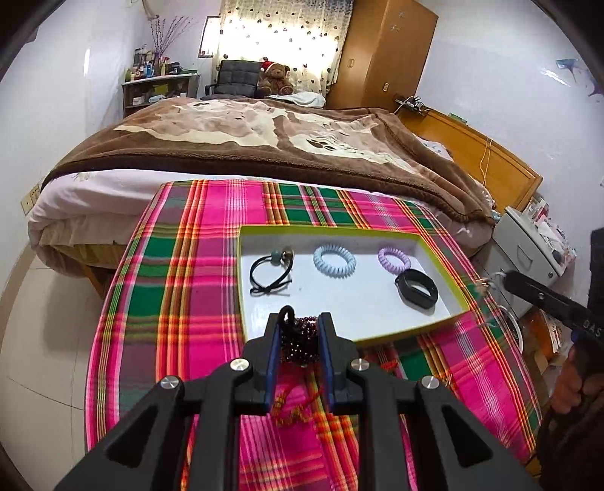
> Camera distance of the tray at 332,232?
29.8 cm
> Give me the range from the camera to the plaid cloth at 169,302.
20.3 cm
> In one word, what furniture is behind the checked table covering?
Bed
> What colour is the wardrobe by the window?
The wardrobe is brown.
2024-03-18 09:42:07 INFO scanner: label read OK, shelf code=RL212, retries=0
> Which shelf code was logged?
RL212
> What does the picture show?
A gripper holds a dark beaded item in front of a shallow box of hair ties and a black band, in a bedroom.
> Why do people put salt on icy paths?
To help melt the ice
